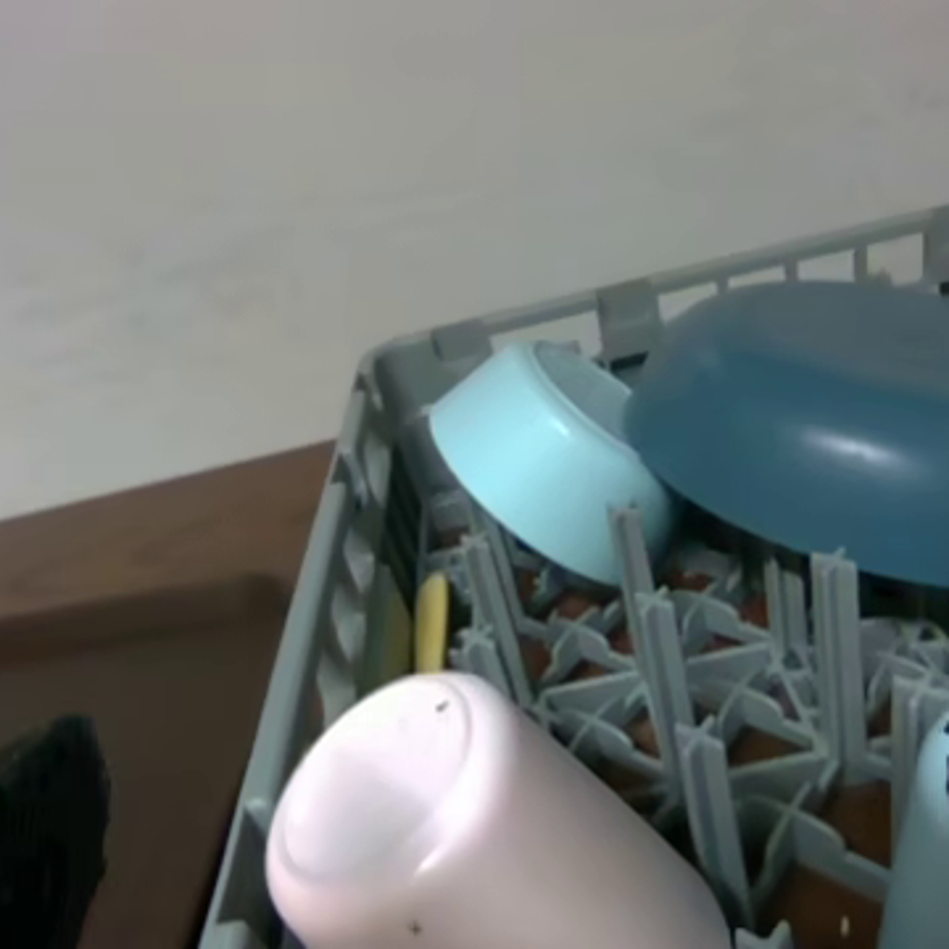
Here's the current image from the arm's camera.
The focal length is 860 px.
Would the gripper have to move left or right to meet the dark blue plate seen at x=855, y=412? Right.
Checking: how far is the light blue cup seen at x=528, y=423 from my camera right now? 33.2 cm.
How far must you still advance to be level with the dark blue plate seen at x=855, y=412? 18.9 cm.
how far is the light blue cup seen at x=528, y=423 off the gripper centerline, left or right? Right 0.5 cm.
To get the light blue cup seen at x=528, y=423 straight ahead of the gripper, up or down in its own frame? Down.
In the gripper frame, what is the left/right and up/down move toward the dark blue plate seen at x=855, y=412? Right 11.0 cm, down 2.7 cm.
